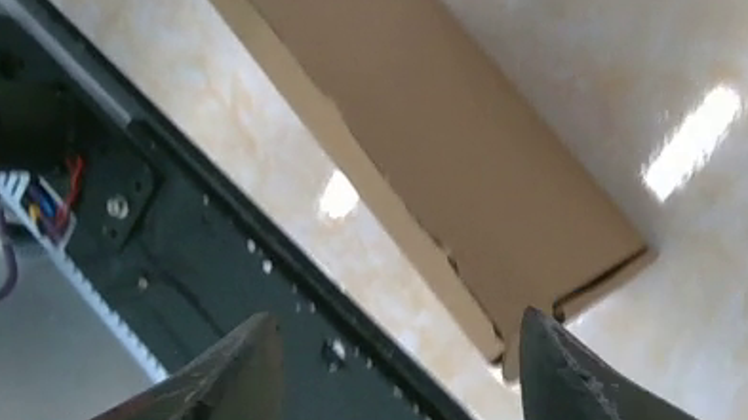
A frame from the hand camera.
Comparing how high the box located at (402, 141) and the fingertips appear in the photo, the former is higher.
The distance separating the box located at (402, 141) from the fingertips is 0.108m.
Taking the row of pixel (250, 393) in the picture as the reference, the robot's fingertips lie above it.
